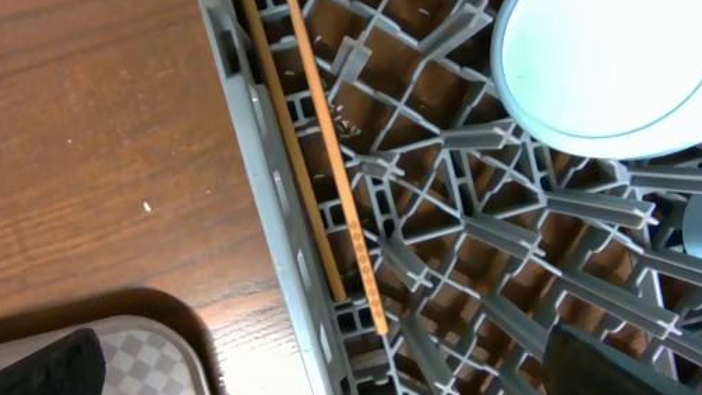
**Question:** Tell me the distance between the camera and the surface at (436, 224). I need it in mm. Tell me briefly.
**Answer:** 287 millimetres or so.

**Question:** How far apart are the surface at (634, 162) and the surface at (384, 317) in real space, point to point, in mm? Answer in a sentence.
**Answer:** My estimate is 177 millimetres.

**Question:** Tell me the distance from the viewpoint to the surface at (415, 77). I need it in mm. Tell me briefly.
**Answer:** Maybe 274 millimetres.

**Question:** depth of the surface at (413, 106)
I need it in mm. Tell me briefly.
**Answer:** 287 millimetres.

**Question:** Depth of the surface at (6, 306) from the viewer, in mm? Tell me briefly.
**Answer:** 277 millimetres.

**Question:** From the camera, how far is the surface at (634, 162), in mm? Answer in a sentence.
**Answer:** Its depth is about 286 millimetres.

